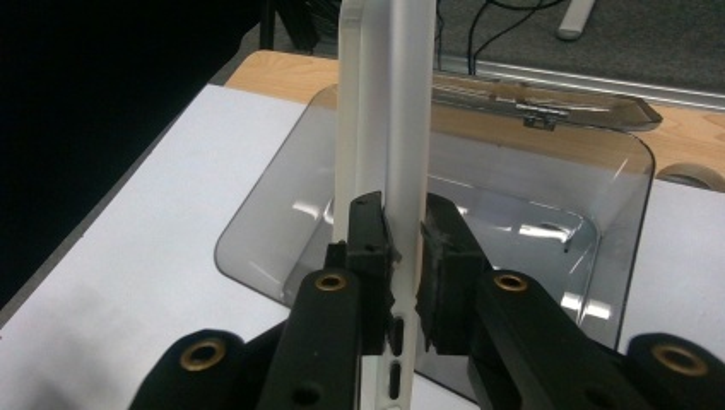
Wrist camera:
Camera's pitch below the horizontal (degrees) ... 57
